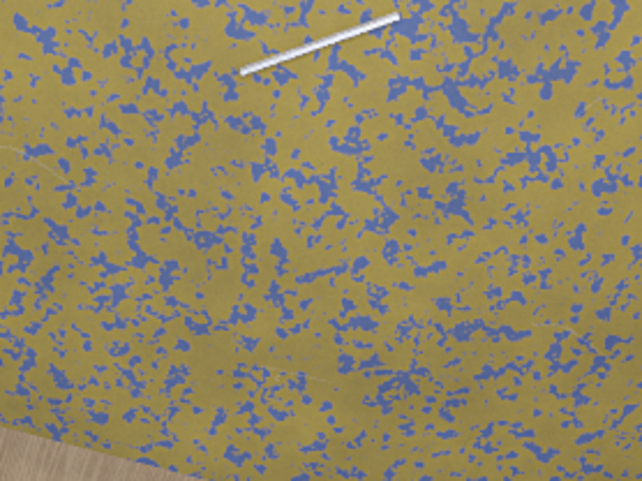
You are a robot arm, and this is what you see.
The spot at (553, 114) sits 13 in from the camera.
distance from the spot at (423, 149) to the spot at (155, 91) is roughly 4 in
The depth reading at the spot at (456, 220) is 14 in.
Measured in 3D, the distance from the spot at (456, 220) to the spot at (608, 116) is 3 in.
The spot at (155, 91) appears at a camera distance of 13 in.
